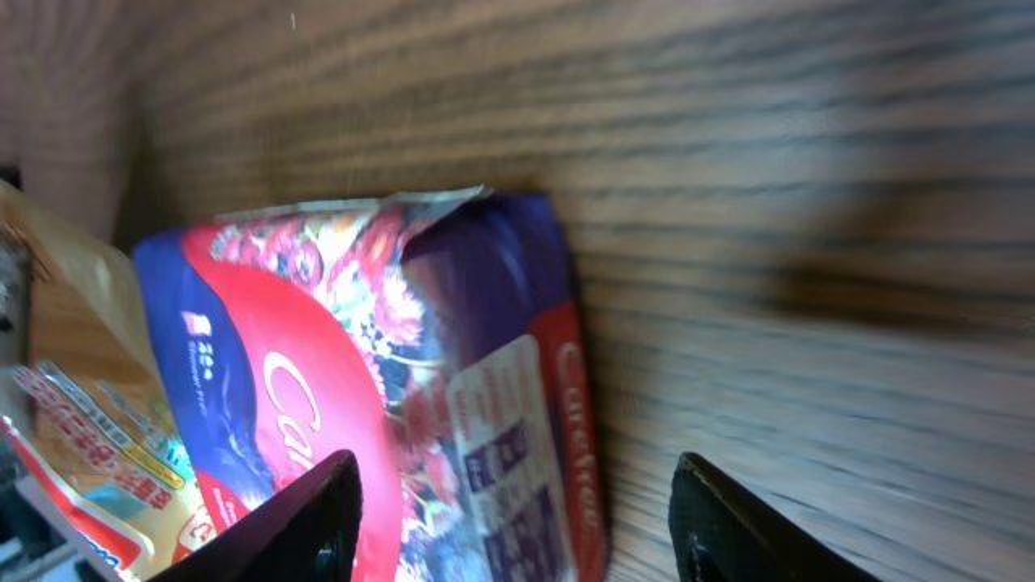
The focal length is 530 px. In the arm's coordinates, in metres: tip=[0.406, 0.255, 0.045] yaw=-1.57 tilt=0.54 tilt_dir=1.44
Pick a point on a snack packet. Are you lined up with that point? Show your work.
Snack packet: at (88, 425)
Spot straight below the gripper: (570, 413)
Error right in the image: about -0.186 m
Error up in the image: about -0.055 m
Image right, in the arm's axes = (cos(yaw), sin(yaw)) = (cos(-1.57), sin(-1.57)) = (0.001, -1.000)
Image up, in the arm's axes = (-sin(yaw), cos(yaw)) = (1.000, 0.001)
Move = error right * image right + error up * image up = -0.186 * (0.001, -1.000) + (-0.055) * (1.000, 0.001) = (-0.055, 0.186) m
Target = tip + move = (0.406, 0.255) + (-0.055, 0.186) = (0.351, 0.441) m
Distance to move = sqrt((-0.055)^2 + 0.186^2) = 0.194 m
Lined up (within 0.02 m)? 0.194 >= 0.02, so no
